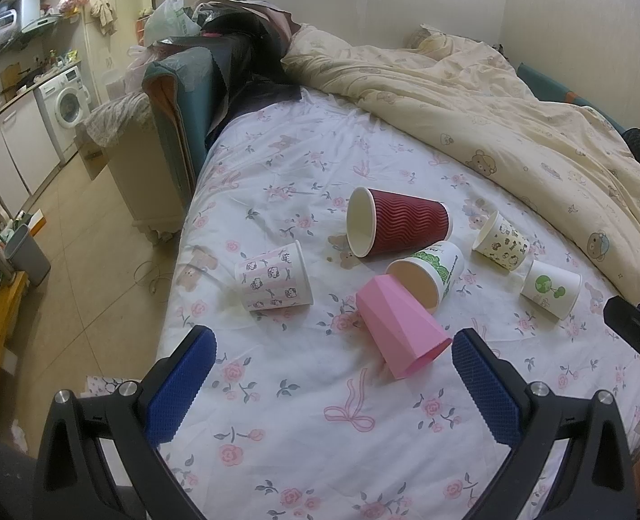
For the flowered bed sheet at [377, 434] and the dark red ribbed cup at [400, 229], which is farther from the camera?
The dark red ribbed cup sits farther back.
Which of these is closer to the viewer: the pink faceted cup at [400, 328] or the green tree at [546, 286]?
The pink faceted cup is nearer the lens.
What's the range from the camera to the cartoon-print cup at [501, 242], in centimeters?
About 32.4 cm.
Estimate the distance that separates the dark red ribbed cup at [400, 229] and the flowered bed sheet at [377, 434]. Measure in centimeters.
Close to 22.5 cm.
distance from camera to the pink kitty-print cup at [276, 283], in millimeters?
Around 267 mm.
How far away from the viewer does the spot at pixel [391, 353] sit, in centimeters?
About 24.2 cm.
